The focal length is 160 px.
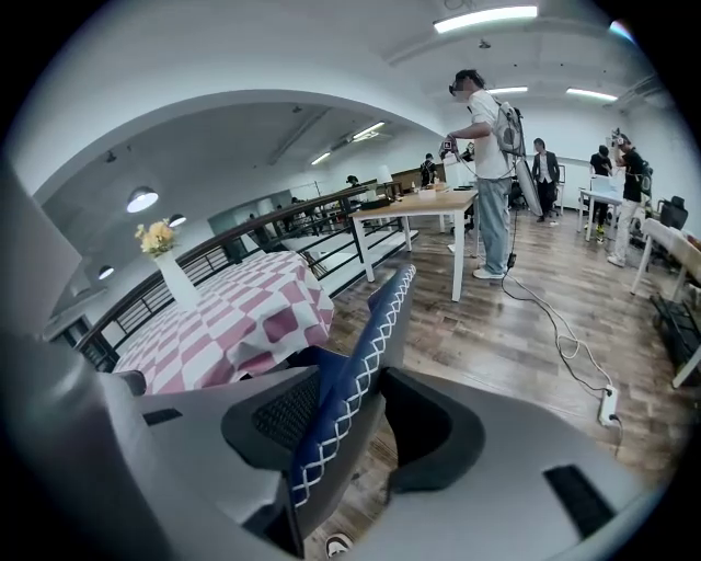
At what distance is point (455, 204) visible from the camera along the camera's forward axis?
2.954 ft

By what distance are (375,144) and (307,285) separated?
6.353 meters

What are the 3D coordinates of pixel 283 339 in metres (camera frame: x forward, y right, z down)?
(0.372, -0.160, 0.126)

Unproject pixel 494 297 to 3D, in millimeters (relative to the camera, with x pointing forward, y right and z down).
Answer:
(1106, 1176, 91)

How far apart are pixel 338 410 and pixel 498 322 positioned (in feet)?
4.383

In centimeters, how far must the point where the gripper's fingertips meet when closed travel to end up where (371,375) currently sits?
2.3

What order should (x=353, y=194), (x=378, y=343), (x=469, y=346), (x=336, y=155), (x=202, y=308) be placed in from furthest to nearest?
(x=336, y=155) → (x=353, y=194) → (x=469, y=346) → (x=202, y=308) → (x=378, y=343)

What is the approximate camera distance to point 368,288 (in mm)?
1759

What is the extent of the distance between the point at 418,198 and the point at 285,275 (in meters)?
1.441

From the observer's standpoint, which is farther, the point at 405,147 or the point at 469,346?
the point at 405,147

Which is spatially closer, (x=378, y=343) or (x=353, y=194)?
(x=378, y=343)

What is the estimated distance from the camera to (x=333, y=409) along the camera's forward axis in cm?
8.3

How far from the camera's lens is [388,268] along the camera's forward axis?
6.651 feet

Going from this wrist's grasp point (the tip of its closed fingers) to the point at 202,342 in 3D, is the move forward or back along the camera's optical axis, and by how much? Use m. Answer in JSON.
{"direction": "forward", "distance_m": 0.177}

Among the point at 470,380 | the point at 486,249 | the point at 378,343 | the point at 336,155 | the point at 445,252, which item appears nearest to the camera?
the point at 378,343

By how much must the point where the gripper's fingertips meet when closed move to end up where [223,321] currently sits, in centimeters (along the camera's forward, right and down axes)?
(23.2, -29.5, 3.1)

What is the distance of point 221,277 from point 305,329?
71.6 cm

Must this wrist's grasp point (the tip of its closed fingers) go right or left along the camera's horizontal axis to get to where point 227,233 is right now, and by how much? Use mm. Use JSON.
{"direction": "left", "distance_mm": 899}

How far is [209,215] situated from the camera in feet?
13.139

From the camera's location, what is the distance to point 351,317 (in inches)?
56.20

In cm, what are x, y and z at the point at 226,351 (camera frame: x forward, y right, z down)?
(25.1, -22.6, 11.8)

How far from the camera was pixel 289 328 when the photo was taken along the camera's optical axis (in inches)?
15.11

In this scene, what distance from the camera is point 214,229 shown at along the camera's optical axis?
167.21 inches

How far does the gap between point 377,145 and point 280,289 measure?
253.09 inches

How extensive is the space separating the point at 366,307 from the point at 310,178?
615.3 cm

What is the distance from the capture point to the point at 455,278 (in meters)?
1.143

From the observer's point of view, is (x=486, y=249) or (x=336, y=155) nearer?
(x=486, y=249)
